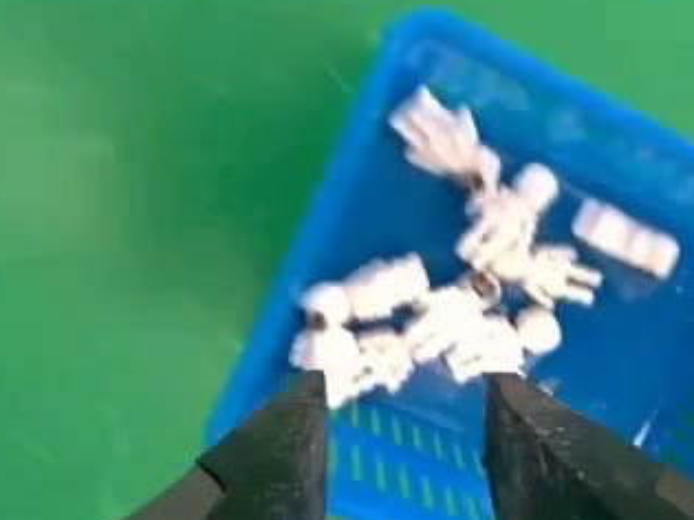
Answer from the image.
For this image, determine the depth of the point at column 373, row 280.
7.9 in from the camera.
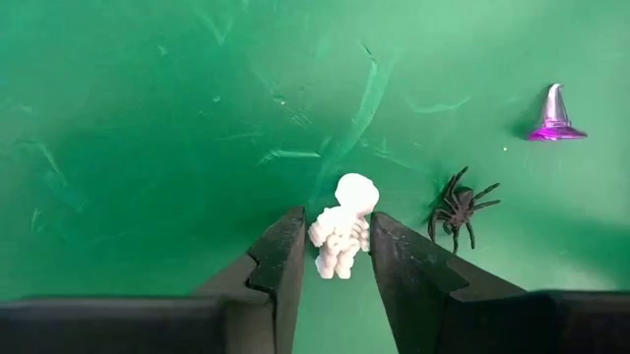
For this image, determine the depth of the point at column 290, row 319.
3.2 in from the camera.
